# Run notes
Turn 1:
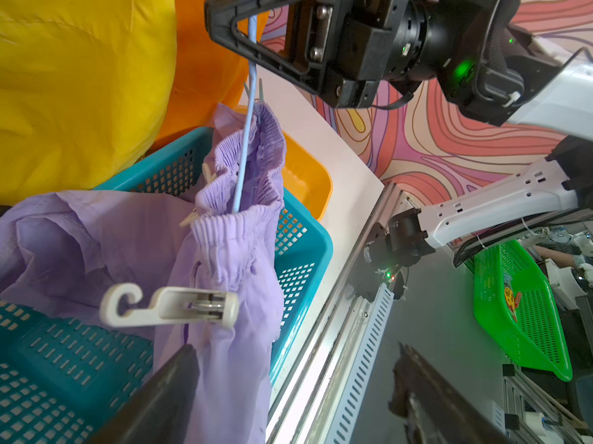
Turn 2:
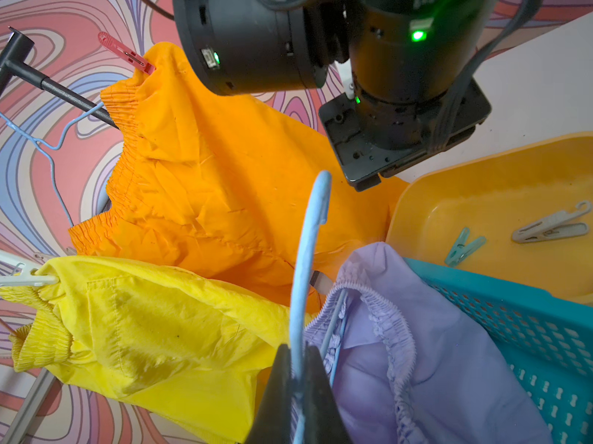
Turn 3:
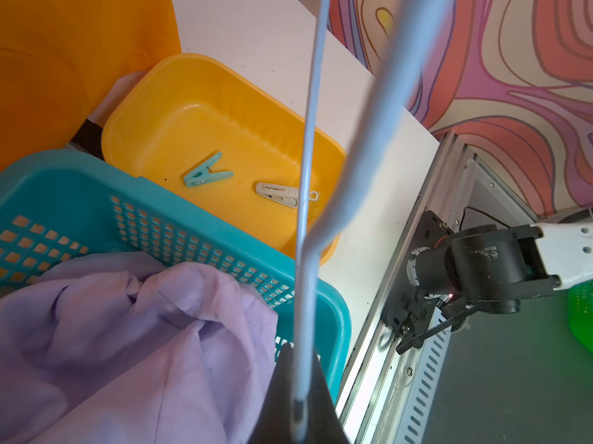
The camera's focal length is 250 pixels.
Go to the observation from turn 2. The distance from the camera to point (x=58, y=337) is 12.2 inches.
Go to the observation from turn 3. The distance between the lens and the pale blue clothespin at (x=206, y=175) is 11.5 inches.
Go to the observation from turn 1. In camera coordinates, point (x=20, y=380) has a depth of 9.3 inches.
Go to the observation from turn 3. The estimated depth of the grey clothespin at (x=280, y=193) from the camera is 12.1 inches.
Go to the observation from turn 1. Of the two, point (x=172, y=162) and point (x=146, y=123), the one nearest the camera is point (x=146, y=123).
